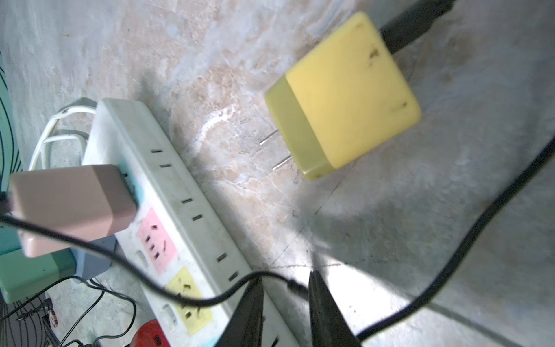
- To bring the strip toward the pink adapter at pixel [72, 207], should the gripper drag it rightward in the image?
- no
- Starting above the strip, does the gripper need to move right in the image to reach the yellow adapter at pixel [342, 95]?
- yes
- Suppose a robot drags the pink adapter at pixel [72, 207] a little to the left. Relative to the image, is that toward the centre or away from the centre?
- away from the centre
